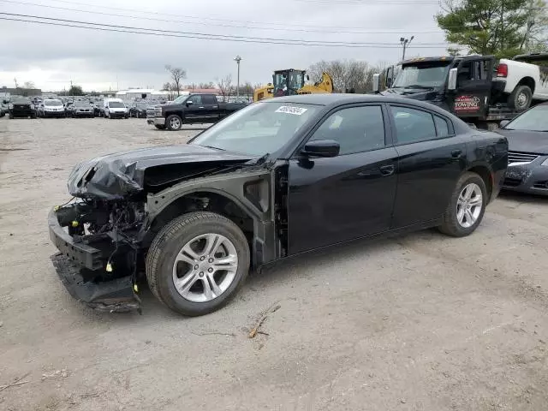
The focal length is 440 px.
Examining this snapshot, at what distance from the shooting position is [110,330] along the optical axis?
3.11 meters

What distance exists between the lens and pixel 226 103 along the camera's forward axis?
23.7 meters

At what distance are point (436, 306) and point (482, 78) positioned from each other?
998 cm

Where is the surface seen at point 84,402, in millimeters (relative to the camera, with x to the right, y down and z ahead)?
(-1021, 1058, 2375)

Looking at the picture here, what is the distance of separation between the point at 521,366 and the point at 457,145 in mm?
2627

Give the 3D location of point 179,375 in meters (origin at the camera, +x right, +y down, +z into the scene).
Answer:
(-0.56, 1.01, 2.61)

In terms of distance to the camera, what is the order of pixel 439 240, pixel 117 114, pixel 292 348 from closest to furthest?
pixel 292 348
pixel 439 240
pixel 117 114

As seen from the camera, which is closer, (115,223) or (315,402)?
(315,402)

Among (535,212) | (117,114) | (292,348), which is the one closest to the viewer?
(292,348)

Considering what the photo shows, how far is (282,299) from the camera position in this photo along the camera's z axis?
140 inches

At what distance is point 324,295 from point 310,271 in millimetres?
489

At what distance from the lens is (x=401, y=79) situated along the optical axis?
1208 cm

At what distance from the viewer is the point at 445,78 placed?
11203 mm

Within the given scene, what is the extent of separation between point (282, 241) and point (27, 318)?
6.50ft

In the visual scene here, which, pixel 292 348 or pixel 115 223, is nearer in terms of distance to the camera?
pixel 292 348

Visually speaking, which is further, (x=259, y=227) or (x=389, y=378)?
(x=259, y=227)

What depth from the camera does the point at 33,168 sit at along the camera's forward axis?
392 inches

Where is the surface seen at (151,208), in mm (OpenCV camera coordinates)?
(-839, 20, 3012)

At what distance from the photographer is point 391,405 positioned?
2363 mm

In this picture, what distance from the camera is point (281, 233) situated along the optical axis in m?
3.55

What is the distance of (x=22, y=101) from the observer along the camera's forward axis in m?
36.5

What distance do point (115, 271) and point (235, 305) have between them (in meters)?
0.94

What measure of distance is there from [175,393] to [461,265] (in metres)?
3.03
